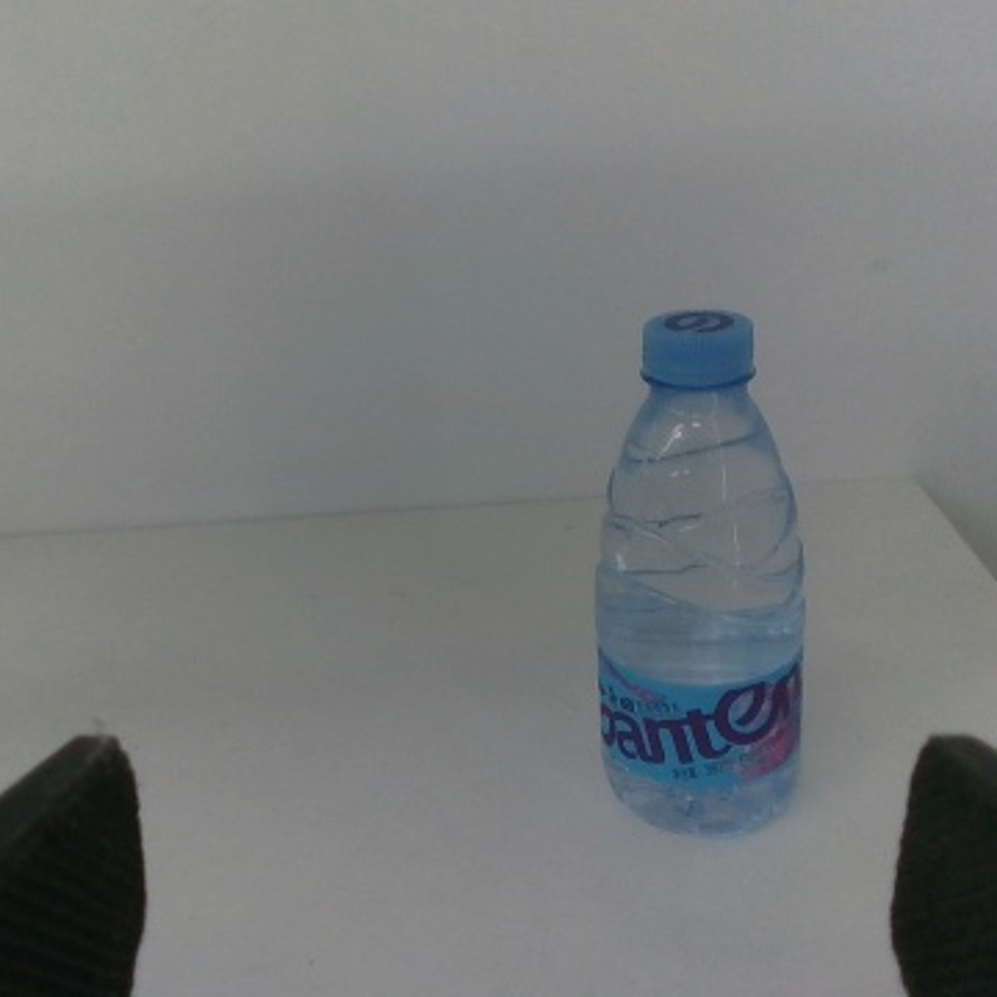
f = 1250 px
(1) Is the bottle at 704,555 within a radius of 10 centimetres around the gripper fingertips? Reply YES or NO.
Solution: NO
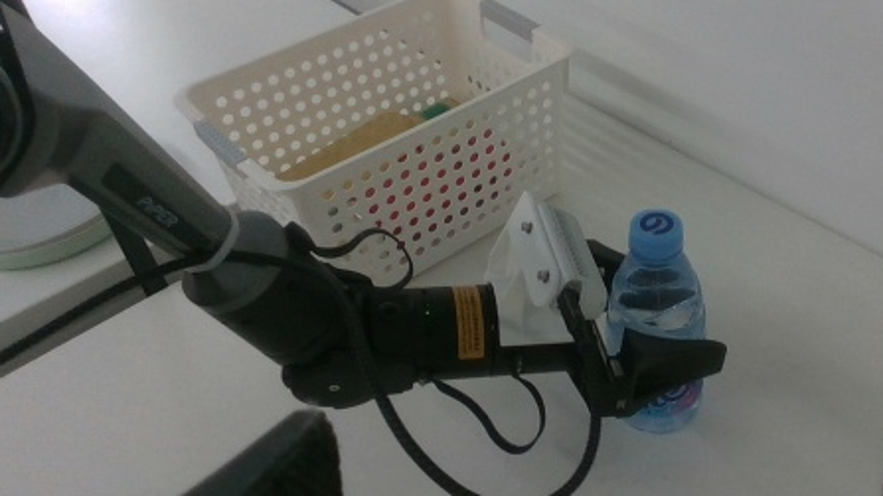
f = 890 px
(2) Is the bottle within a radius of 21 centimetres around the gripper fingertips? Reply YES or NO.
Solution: NO
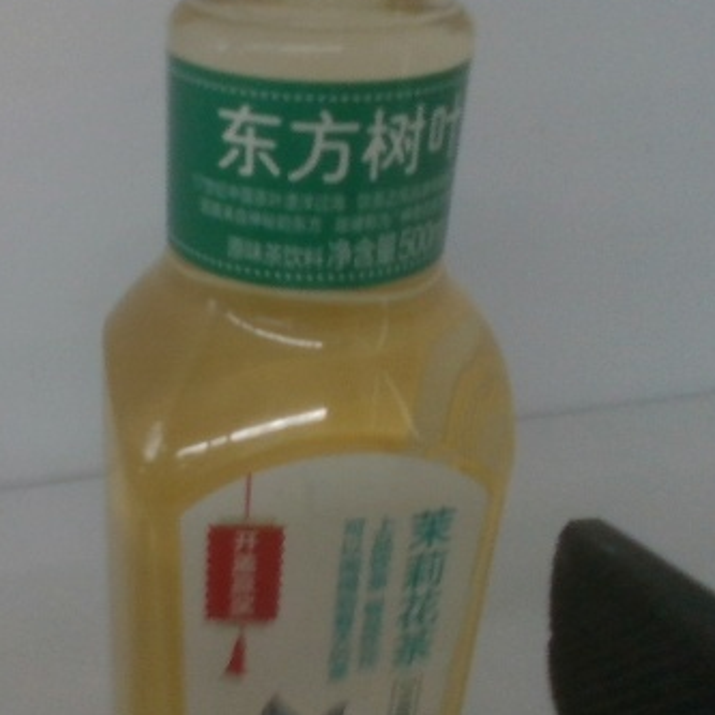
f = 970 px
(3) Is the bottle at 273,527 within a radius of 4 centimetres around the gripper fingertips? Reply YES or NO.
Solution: YES
